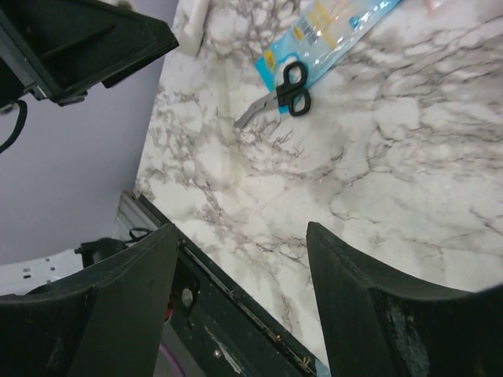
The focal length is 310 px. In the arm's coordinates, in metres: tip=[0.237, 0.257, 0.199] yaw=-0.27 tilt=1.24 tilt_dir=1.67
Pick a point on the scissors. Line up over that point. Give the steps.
Scissors: at (287, 94)
Going straight down, the gripper lands at: (398, 240)
Offset right in the image ≈ -0.105 m
Offset up in the image ≈ 0.175 m
Image right, in the arm's axes = (cos(yaw), sin(yaw)) = (cos(-0.27), sin(-0.27)) = (0.964, -0.267)
Image up, in the arm's axes = (-sin(yaw), cos(yaw)) = (0.267, 0.964)
Move = offset right * image right + offset up * image up = -0.105 * (0.964, -0.267) + 0.175 * (0.267, 0.964) = (-0.054, 0.197) m
Goal = tip + move = (0.237, 0.257) + (-0.054, 0.197) = (0.183, 0.454) m
Distance to move = sqrt((-0.054)^2 + 0.197^2) = 0.204 m
Lined up before moving (within 0.02 m)? 0.204 >= 0.02, so no
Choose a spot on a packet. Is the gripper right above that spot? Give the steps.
Packet: at (328, 27)
Going straight down, the gripper lands at: (398, 240)
Offset right in the image ≈ -0.041 m
Offset up in the image ≈ 0.230 m
Image right, in the arm's axes = (cos(yaw), sin(yaw)) = (cos(-0.27), sin(-0.27)) = (0.964, -0.267)
Image up, in the arm's axes = (-sin(yaw), cos(yaw)) = (0.267, 0.964)
Move = offset right * image right + offset up * image up = -0.041 * (0.964, -0.267) + 0.230 * (0.267, 0.964) = (0.022, 0.233) m
Goal = tip + move = (0.237, 0.257) + (0.022, 0.233) = (0.259, 0.490) m
Distance to move = sqrt(0.022^2 + 0.233^2) = 0.234 m
Lined up (within 0.02 m)? 0.234 >= 0.02, so no
